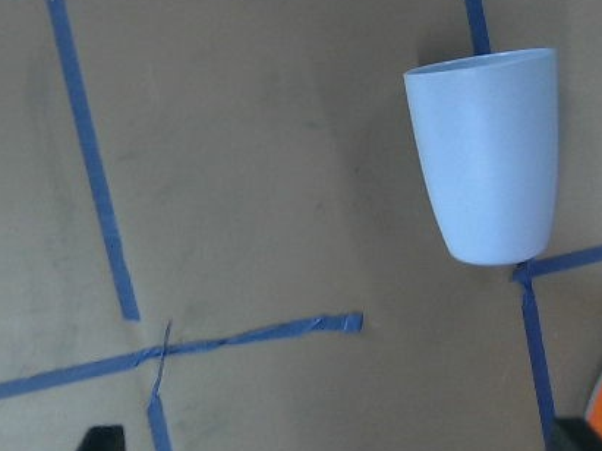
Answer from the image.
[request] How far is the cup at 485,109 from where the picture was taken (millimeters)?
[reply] Approximately 333 millimeters.
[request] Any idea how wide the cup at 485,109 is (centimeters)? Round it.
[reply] Approximately 7 centimeters.
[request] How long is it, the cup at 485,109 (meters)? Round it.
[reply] Approximately 0.12 meters.
